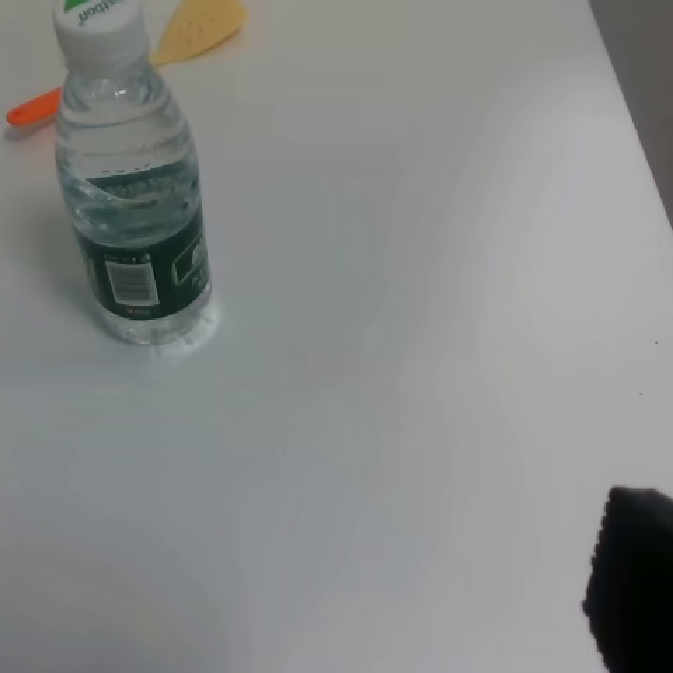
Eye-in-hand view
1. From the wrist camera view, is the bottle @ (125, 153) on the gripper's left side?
yes
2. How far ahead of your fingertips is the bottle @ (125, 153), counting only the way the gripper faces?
Around 238mm to go.
